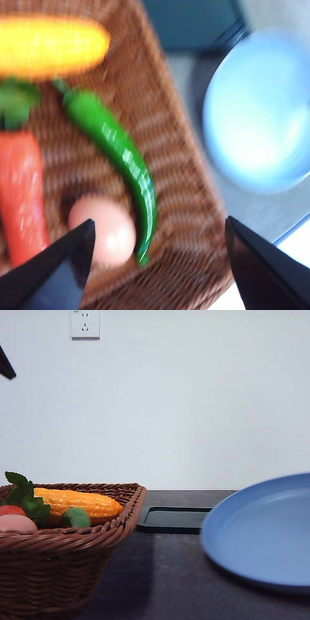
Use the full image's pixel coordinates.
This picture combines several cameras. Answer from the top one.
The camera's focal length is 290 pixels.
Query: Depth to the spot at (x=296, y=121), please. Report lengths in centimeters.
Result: 45.1 cm
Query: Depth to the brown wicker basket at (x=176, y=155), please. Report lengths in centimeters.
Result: 27.6 cm
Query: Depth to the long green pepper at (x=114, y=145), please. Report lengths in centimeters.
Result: 25.2 cm
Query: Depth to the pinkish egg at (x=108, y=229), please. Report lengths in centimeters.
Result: 22.2 cm
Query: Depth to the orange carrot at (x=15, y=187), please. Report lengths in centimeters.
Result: 20.0 cm
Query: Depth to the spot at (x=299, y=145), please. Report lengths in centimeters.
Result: 43.9 cm
